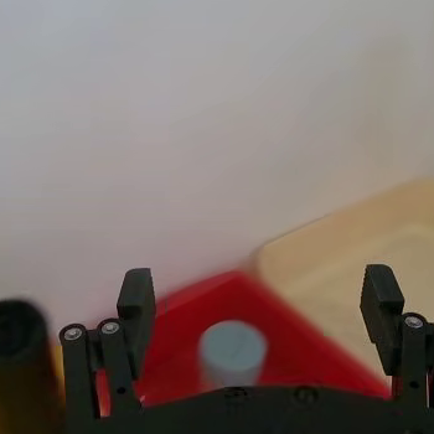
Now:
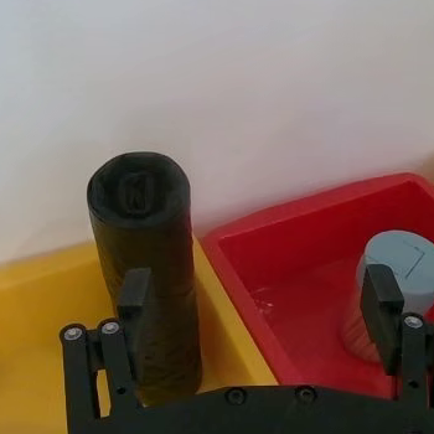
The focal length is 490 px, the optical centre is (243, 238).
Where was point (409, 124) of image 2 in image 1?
[228, 234]
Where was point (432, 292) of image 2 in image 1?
[252, 367]
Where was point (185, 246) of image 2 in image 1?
[49, 368]
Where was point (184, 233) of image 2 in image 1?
[47, 359]
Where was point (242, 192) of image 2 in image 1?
[97, 308]
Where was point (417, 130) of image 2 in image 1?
[235, 238]
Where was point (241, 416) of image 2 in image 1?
on the gripper
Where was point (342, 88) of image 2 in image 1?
[168, 218]
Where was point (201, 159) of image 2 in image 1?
[58, 288]
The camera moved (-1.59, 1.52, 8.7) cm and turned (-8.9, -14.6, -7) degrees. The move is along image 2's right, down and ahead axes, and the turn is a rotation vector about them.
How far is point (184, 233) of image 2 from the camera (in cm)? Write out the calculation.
Same point in image 1: (47, 359)
Lens distortion: small
Corrected for the turn = (47, 359) rotated by (8.9, 14.6, 7) degrees = (176, 260)
Disparity in y = 260 - 233 = 27 px
Pixels from centre = 260 - 238 = 22 px
Depth = (focal length * move down - pixels from centre * move ahead) / disparity = (490 * 1.52 - 22 * 8.7) / 27 = (744.8 - 191.4) / 27 = 553.4 / 27 = 20.5 cm
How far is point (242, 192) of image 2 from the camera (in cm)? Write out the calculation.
Same point in image 1: (97, 308)
Lens distortion: small
Corrected for the turn = (97, 308) rotated by (8.9, 14.6, 7) degrees = (224, 220)
Disparity in y = 220 - 192 = 28 px
Pixels from centre = 220 - 238 = -18 px
Depth = (focal length * move down - pixels from centre * move ahead) / disparity = (490 * 1.52 - (-18) * 8.7) / 28 = (744.8 - (-156.6)) / 28 = 901.4 / 28 = 32.2 cm
